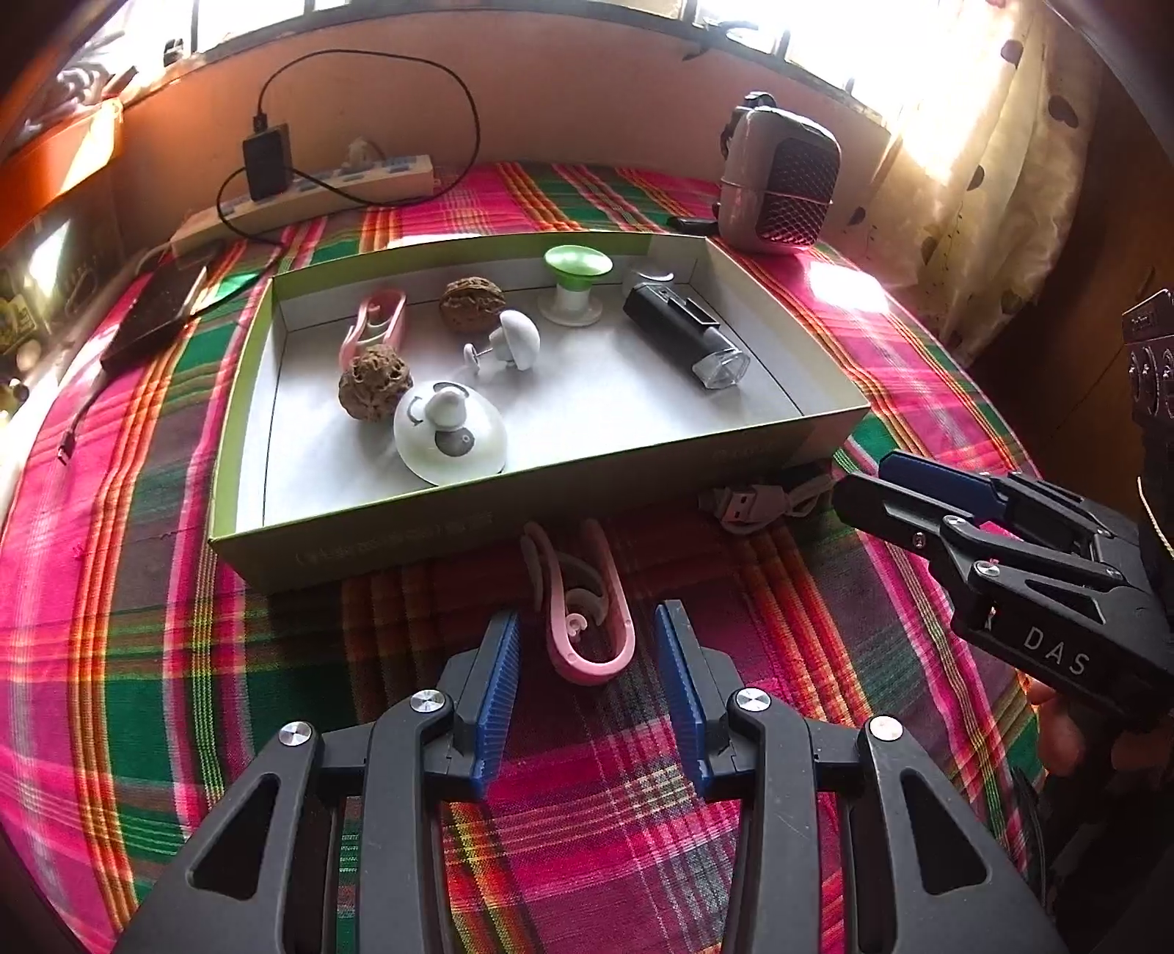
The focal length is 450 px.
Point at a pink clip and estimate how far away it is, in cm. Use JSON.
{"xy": [544, 561], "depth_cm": 12.5}
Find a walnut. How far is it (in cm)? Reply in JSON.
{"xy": [376, 379], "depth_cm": 14.2}
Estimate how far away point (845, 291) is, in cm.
33.1
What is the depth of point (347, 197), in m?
0.279
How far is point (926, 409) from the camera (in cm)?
24.4
